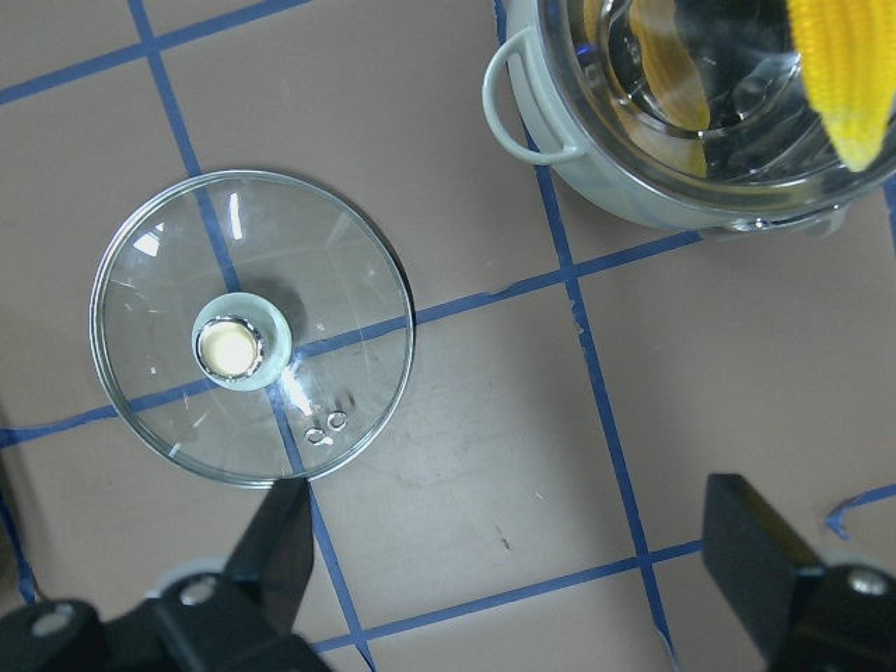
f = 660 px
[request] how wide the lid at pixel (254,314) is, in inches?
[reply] 9.4 in
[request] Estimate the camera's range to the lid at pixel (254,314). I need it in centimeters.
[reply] 44.4 cm
